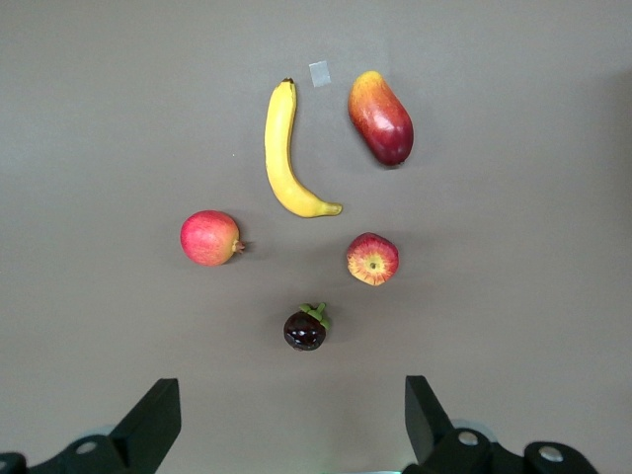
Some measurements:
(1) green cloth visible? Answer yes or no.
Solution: No
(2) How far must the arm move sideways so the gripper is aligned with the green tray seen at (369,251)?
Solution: Not in view
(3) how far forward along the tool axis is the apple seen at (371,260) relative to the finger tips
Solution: 34.4cm
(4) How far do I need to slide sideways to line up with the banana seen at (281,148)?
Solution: Left 4.1cm
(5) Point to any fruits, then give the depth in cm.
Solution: (304,332), 54.1cm
